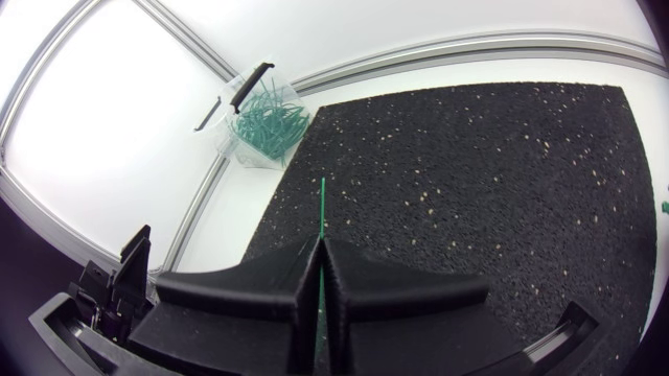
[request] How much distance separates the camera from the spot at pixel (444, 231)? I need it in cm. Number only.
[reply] 21.8
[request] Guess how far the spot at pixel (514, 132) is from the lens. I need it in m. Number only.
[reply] 0.212
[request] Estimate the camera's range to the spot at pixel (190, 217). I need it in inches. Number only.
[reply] 25.4
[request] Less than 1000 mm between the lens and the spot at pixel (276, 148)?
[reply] Yes.
